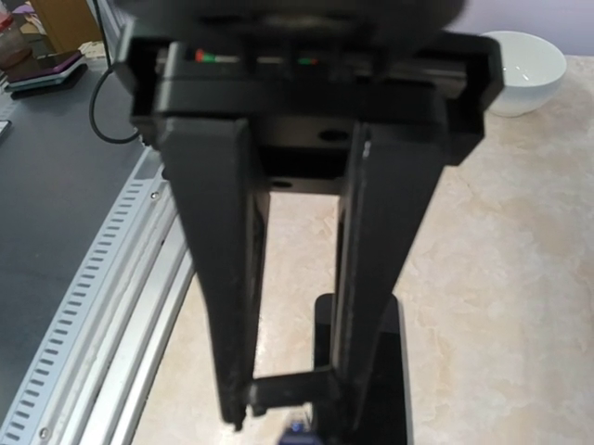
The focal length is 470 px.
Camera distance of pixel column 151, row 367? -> 39.3 cm.
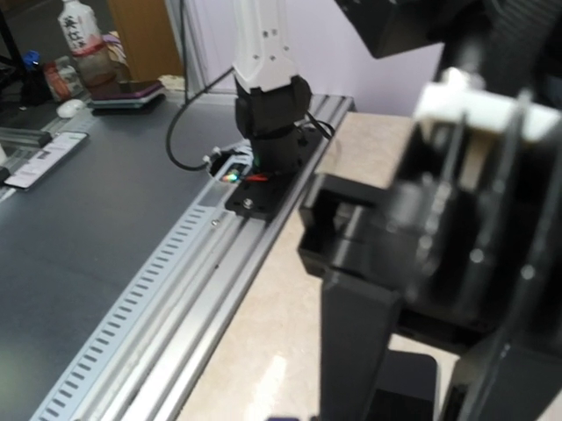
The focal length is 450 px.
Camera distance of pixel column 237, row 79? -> 50.2 cm.
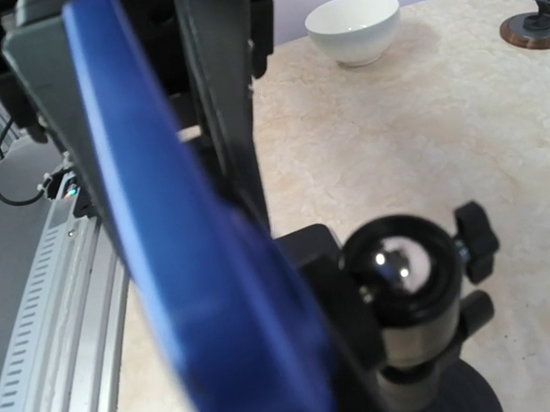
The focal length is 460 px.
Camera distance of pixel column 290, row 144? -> 49.4 cm.
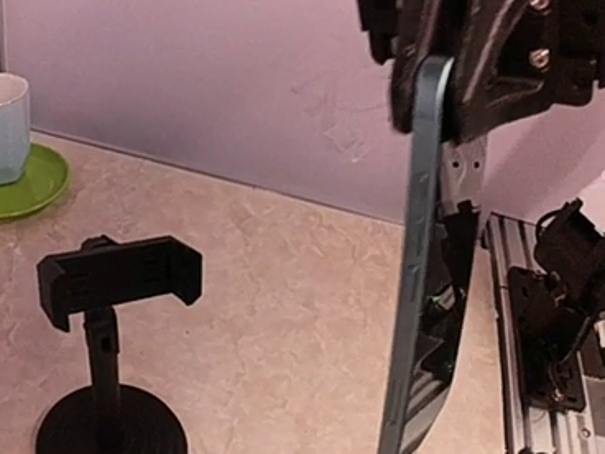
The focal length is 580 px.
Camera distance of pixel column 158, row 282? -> 26.6 cm.
